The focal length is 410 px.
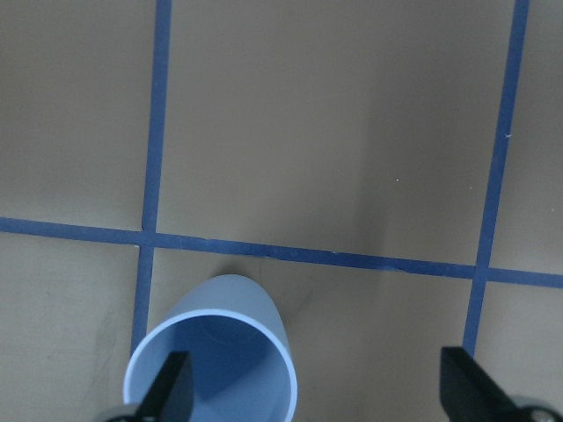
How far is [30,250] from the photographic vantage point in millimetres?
278

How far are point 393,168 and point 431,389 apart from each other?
0.16 metres

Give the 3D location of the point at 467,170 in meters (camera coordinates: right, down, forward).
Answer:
(0.127, -0.028, 0.282)

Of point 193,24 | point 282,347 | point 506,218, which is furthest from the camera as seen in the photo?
point 506,218

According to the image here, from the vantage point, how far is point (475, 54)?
0.896 ft

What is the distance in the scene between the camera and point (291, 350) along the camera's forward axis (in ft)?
0.96

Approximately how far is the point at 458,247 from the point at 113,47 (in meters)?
0.27

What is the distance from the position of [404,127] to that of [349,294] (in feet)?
0.40

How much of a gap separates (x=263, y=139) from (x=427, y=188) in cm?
11.8

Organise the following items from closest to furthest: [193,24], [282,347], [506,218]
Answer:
[282,347] → [193,24] → [506,218]

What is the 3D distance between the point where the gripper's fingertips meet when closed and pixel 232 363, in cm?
12.2

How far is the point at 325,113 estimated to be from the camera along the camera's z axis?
27.4cm

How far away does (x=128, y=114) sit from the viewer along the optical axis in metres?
0.27

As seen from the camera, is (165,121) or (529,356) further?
(529,356)

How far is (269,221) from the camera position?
28.1 centimetres

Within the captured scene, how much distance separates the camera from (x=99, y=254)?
0.28 metres

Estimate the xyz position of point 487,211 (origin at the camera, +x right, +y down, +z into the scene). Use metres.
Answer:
(0.143, 0.000, 0.285)

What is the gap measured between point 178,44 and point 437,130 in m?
0.18

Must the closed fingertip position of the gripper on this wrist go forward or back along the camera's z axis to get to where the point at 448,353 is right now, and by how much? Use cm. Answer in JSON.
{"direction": "back", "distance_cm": 2.2}

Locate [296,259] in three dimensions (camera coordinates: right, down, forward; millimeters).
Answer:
(9, 34, 285)

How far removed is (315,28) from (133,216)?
0.572ft

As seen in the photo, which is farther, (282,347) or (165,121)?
(165,121)

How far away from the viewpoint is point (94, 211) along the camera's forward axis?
10.88 inches

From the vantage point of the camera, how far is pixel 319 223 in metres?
0.28

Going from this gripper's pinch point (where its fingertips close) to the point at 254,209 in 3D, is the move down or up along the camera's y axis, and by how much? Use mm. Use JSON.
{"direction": "up", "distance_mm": 59}

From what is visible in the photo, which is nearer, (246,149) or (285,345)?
(285,345)

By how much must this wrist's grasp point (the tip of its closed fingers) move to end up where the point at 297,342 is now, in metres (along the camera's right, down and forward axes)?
(-0.001, 0.036, 0.131)
